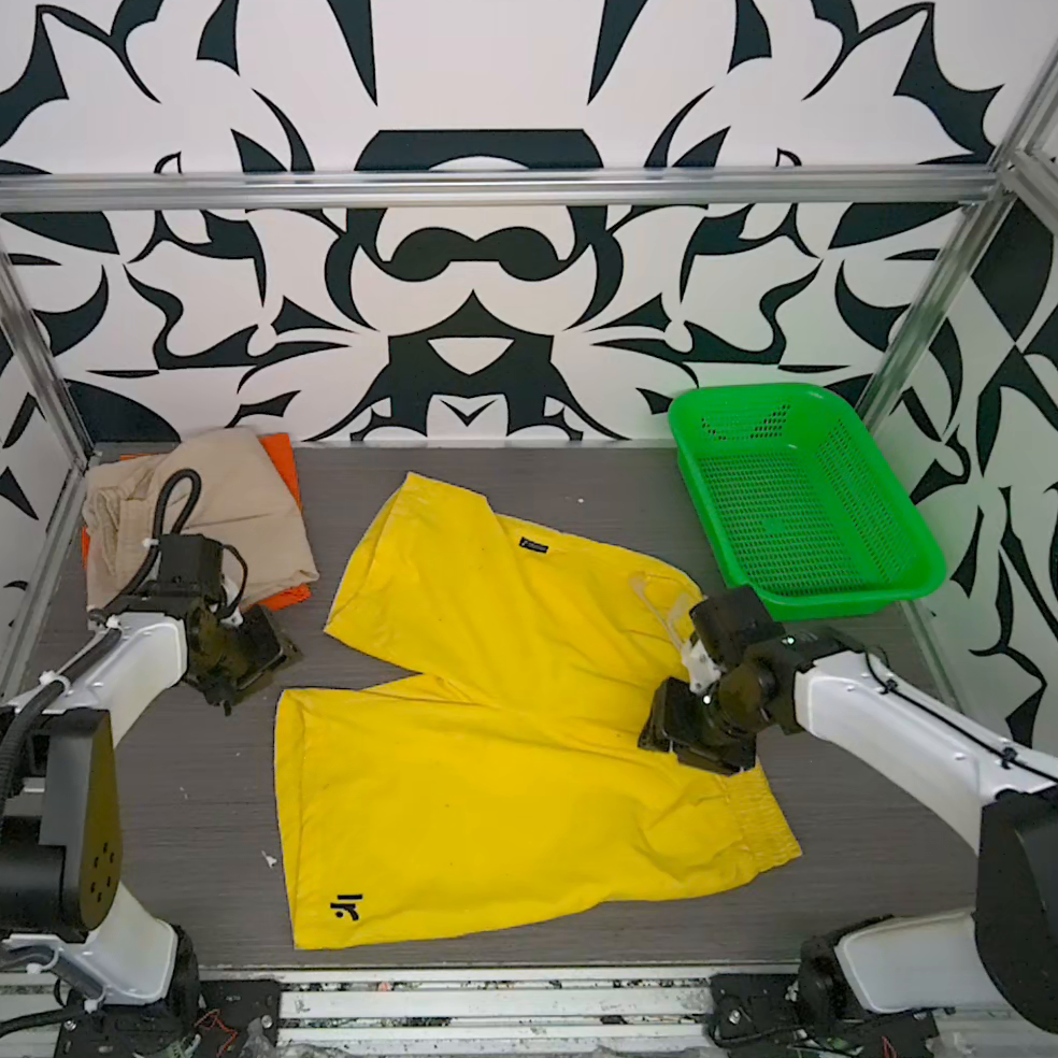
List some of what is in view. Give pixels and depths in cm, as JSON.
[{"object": "orange shorts", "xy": [133, 458], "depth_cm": 115.6}, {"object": "green plastic basket", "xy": [804, 513], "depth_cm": 116.1}, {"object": "aluminium frame crossbar", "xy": [508, 190], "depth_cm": 95.6}]
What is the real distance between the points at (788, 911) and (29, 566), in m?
1.049
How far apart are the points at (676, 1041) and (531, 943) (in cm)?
15.1
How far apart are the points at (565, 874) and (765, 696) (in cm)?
30.1
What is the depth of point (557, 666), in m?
0.984
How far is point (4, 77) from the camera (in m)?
0.873
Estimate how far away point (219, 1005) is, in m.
0.761
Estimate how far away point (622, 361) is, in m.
1.186
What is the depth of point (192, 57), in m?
0.860
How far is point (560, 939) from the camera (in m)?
0.807
